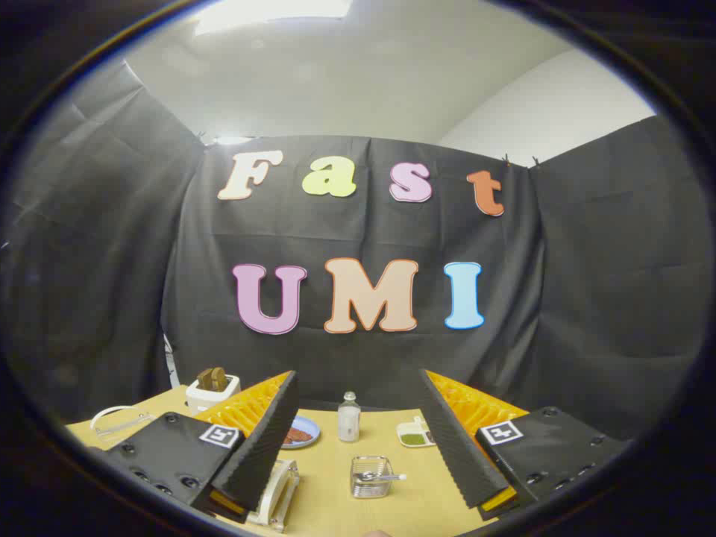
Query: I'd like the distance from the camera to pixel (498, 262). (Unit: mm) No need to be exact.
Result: 1020 millimetres.
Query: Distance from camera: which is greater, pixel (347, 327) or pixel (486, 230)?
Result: Pixel (486, 230).
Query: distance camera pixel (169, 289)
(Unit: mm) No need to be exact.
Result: 911 millimetres.
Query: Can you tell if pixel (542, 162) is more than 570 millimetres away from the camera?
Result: Yes.
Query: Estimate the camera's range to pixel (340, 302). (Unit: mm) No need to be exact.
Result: 939 millimetres.
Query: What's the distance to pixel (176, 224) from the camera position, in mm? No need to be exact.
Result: 1002 millimetres.
